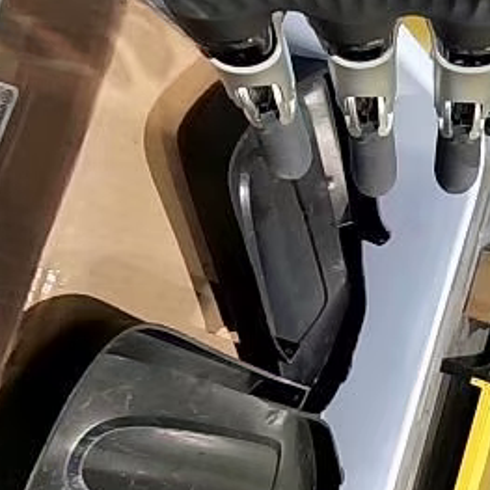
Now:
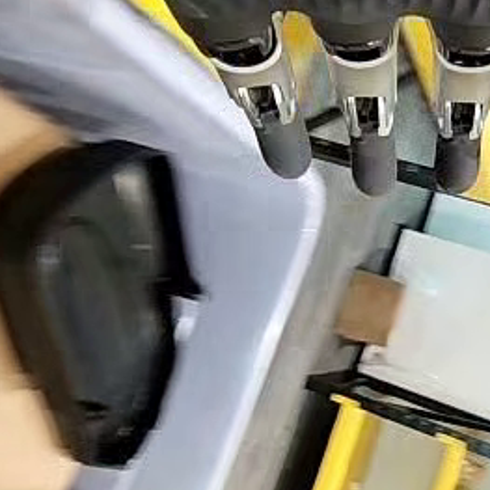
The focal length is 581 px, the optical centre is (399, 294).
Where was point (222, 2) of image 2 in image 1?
on the gripper
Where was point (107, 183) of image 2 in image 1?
hidden
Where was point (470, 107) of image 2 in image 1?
on the gripper
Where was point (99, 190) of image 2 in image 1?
hidden
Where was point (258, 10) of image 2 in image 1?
on the gripper
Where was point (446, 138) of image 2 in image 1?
on the gripper
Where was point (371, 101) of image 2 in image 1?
on the gripper
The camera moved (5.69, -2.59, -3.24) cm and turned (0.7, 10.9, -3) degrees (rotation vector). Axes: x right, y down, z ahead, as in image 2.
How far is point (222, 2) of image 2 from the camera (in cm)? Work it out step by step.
In image 1: it moves with the camera, so can't triangulate
Estimated depth ≈ 9.2 cm
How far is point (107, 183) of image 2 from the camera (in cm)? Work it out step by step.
In image 1: hidden, so can't triangulate
Estimated depth ≈ 33.1 cm
